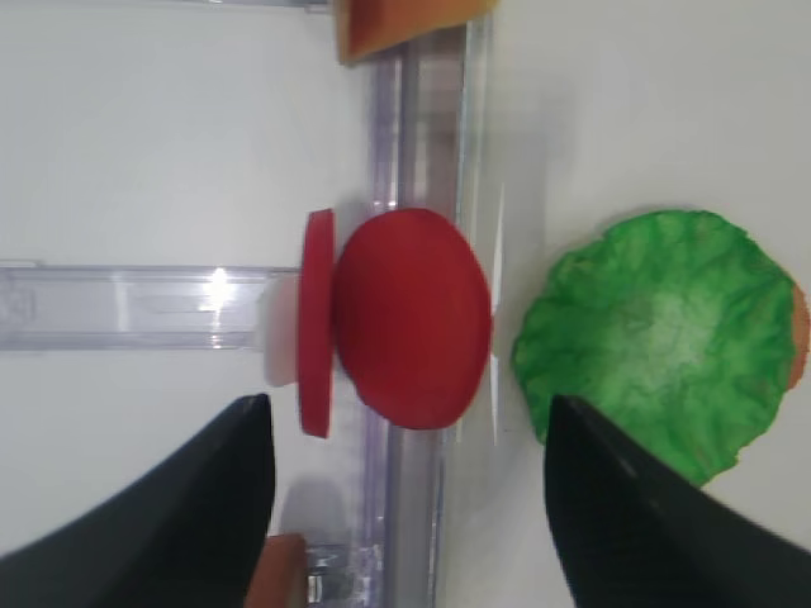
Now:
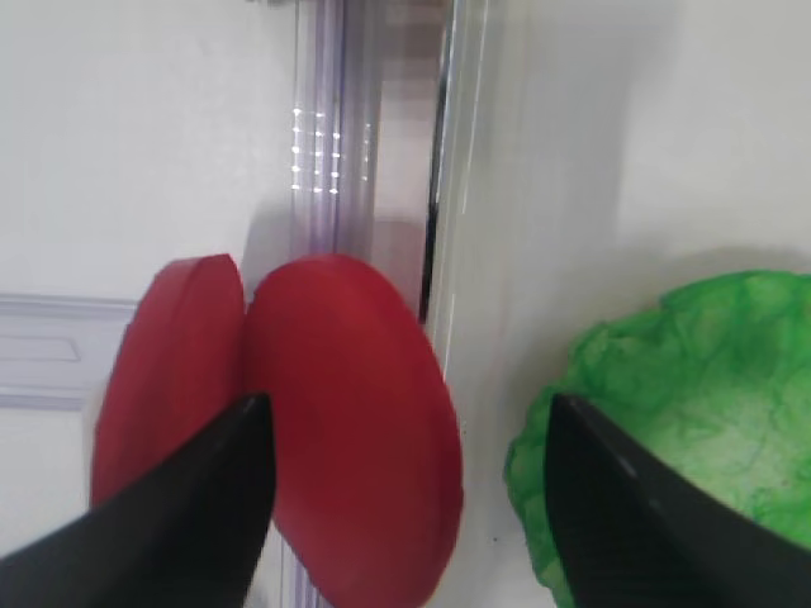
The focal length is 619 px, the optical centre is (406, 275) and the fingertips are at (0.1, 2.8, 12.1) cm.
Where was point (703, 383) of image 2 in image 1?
[636, 289]
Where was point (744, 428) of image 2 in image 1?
[666, 320]
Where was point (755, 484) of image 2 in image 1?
[679, 360]
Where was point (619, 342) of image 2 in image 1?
[578, 265]
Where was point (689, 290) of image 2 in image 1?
[620, 226]
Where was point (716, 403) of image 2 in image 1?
[646, 303]
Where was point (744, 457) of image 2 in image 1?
[669, 341]
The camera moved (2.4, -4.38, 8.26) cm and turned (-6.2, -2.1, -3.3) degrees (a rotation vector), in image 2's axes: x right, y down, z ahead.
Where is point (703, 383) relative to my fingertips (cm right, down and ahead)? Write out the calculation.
In image 1: (636, 289)
Lens distortion: small
With the camera's turn undone = (636, 289) rotated by (6.2, 2.1, 3.3) degrees = (663, 236)
Parallax in y = 236 - 383 = -147 px
Pixels from centre = 236 - 275 = -39 px
Depth = (focal length · move down - pixels from centre · move ahead) / parallax = (619 · (-4.38) - (-39) · 8.26) / (-147) = (-2711.22 - (-322.14)) / (-147) = -2389.08 / (-147) = 16.3 cm
Right of the camera = (x - centre x) · depth / focal length = (703 - 406) · 16.3 / 619 = 7.8 cm
Down from the camera = (y - centre y) · depth / focal length = (383 - 275) · 16.3 / 619 = 2.8 cm
From the fingertips = (right, down, depth) - fingertips = (7.8, 2.8, 16.3) - (0.1, 2.8, 12.1) = (7.7, 0.0, 4.2) cm
Between the fingers? no
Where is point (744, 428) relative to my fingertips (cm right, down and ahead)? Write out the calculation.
In image 1: (666, 320)
Lens distortion: small
With the camera's turn undone = (666, 320) rotated by (6.2, 2.1, 3.3) degrees = (691, 269)
Parallax in y = 269 - 428 = -159 px
Pixels from centre = 269 - 275 = -6 px
Depth = (focal length · move down - pixels from centre · move ahead) / parallax = (619 · (-4.38) - (-6) · 8.26) / (-159) = (-2711.22 - (-49.56)) / (-159) = -2661.66 / (-159) = 16.7 cm
Right of the camera = (x - centre x) · depth / focal length = (744 - 406) · 16.7 / 619 = 9.1 cm
Down from the camera = (y - centre y) · depth / focal length = (428 - 275) · 16.7 / 619 = 4.1 cm
From the fingertips = (right, down, depth) - fingertips = (9.1, 4.1, 16.7) - (0.1, 2.8, 12.1) = (9.0, 1.3, 4.6) cm
Between the fingers? no
